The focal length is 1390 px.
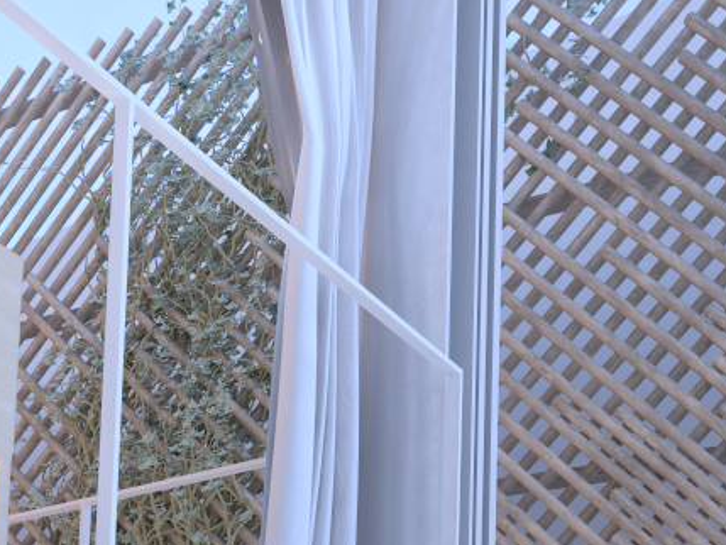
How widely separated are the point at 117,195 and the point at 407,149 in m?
0.80

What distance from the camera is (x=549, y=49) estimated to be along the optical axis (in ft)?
14.3

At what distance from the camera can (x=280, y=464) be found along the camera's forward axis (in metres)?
1.76

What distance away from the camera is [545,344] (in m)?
5.47

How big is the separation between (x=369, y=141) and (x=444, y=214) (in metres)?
0.17

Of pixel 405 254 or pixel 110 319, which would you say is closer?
pixel 110 319

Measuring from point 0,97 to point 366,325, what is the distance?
3590 millimetres

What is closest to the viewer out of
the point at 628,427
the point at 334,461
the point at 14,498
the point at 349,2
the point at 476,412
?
the point at 334,461

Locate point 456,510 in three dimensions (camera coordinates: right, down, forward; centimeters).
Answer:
(12, 28, 183)

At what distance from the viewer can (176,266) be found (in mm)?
4602

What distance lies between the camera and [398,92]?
2.17m

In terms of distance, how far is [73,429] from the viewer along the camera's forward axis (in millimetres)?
4514

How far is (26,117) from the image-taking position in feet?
17.2

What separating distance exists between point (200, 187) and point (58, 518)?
43.0 inches

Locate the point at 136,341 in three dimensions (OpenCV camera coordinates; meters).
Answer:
(-0.70, 0.20, 4.61)

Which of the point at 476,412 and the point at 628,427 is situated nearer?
the point at 476,412

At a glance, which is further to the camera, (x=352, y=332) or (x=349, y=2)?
(x=349, y=2)

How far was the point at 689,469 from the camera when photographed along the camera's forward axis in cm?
362

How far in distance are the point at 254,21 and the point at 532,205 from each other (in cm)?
203

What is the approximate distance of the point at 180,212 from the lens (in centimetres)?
454

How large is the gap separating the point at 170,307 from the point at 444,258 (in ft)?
8.67

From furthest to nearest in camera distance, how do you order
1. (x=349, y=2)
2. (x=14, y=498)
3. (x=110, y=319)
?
1. (x=14, y=498)
2. (x=349, y=2)
3. (x=110, y=319)

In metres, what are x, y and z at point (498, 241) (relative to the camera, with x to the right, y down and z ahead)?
(0.19, -0.03, 2.17)
